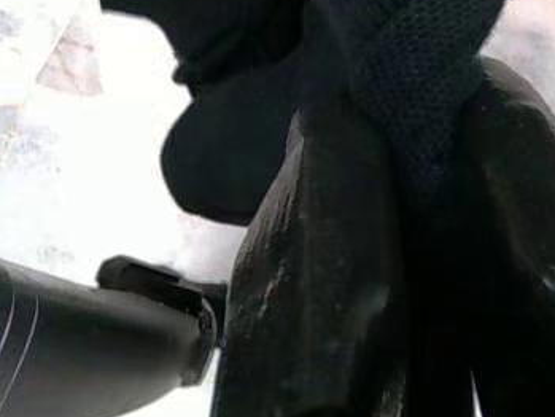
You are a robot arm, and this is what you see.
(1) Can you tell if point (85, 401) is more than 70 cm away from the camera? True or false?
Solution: false
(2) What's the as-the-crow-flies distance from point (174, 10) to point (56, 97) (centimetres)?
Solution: ~73.8 cm
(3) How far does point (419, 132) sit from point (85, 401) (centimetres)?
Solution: They're about 31.2 cm apart.
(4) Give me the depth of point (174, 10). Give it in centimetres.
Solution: Maybe 20.2 cm.
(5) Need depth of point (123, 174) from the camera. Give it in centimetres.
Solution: I'd estimate 85.0 cm.
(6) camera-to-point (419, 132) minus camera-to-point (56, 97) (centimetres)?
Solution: Depth difference is -82.0 cm.
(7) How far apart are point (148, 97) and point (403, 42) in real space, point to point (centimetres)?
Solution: approx 83.4 cm
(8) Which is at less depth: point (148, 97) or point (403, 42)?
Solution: Point (403, 42) is closest.
